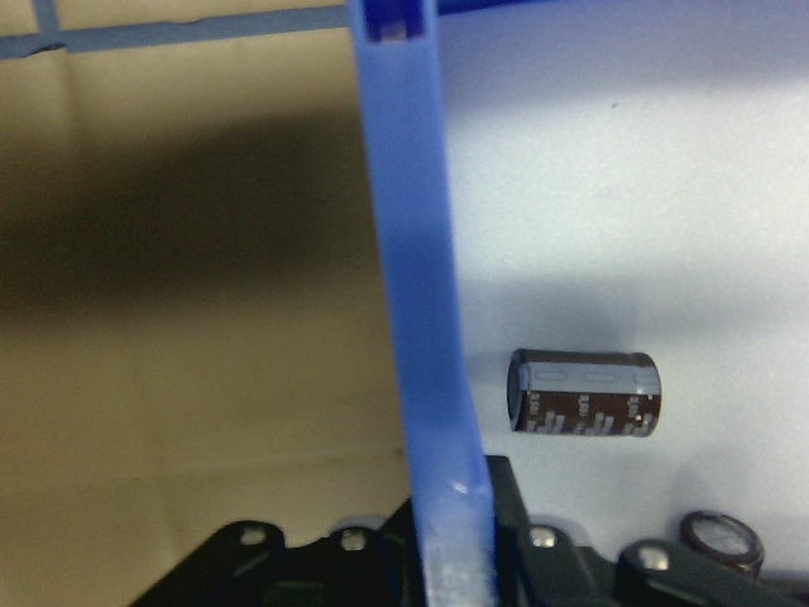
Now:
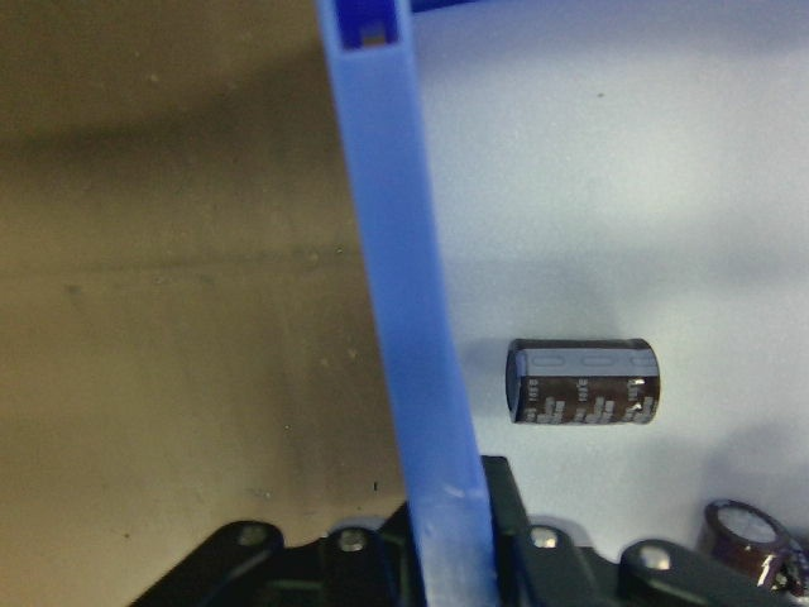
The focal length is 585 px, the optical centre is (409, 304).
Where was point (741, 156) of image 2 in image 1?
out of view
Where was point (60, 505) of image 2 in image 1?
out of view
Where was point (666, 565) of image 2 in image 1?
on the gripper
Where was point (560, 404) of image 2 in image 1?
moved
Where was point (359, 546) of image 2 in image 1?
on the gripper
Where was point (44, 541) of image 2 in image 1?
out of view
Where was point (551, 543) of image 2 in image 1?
on the gripper
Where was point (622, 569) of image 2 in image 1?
on the gripper
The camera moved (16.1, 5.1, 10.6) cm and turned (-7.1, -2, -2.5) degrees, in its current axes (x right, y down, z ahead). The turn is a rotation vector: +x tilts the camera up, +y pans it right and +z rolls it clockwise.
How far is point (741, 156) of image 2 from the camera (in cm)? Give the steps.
Same point in image 1: out of view, so can't triangulate
Depth ~ 23.7 cm
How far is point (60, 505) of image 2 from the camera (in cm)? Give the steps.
Same point in image 1: out of view, so can't triangulate
Depth ~ 30.0 cm
